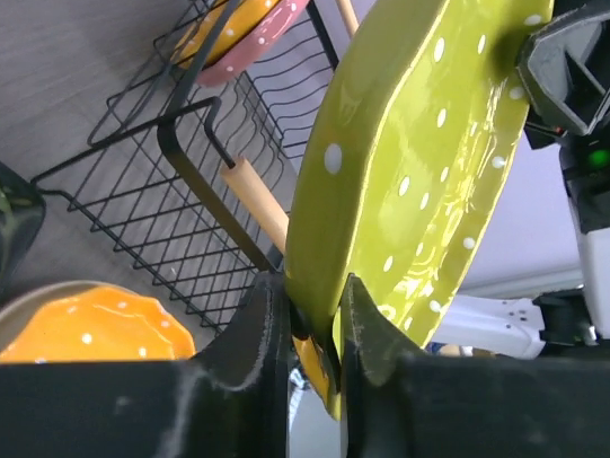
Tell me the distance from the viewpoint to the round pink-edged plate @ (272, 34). 43.5 cm
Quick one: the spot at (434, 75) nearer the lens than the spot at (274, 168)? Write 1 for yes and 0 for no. 1
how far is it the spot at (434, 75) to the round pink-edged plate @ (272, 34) 30.3 cm
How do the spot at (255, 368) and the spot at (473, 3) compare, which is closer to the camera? the spot at (255, 368)
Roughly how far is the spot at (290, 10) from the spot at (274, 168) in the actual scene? 30.0 cm
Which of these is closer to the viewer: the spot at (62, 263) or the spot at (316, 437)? the spot at (62, 263)
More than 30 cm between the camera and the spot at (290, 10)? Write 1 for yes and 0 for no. 1
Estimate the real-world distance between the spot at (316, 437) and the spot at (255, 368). 61.8 cm
